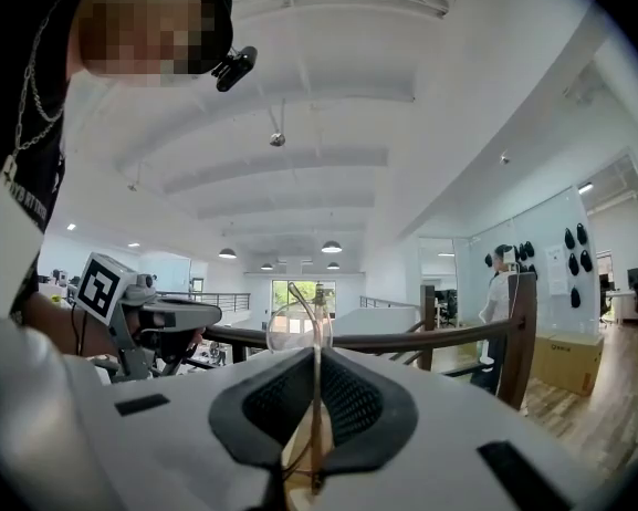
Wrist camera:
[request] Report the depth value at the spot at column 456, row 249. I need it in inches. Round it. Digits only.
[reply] 115
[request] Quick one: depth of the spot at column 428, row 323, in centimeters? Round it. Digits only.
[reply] 177
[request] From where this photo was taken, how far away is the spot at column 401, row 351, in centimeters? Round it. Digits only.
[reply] 62
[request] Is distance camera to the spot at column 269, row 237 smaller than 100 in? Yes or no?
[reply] no
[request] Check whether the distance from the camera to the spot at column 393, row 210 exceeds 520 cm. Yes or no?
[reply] no
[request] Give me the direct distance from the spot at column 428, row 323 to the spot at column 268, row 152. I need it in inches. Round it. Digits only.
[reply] 147
